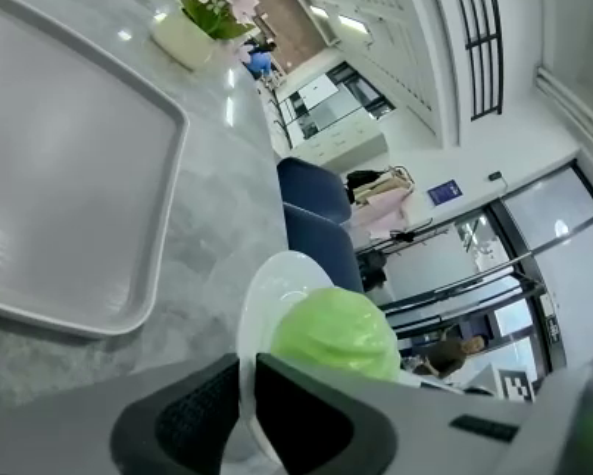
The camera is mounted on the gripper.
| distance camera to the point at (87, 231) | 112 millimeters |
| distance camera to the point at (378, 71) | 4595 millimeters |
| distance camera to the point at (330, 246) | 453 millimeters |
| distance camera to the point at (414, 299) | 3089 millimeters |
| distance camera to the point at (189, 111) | 299 millimeters |
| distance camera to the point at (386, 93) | 4548 millimeters |
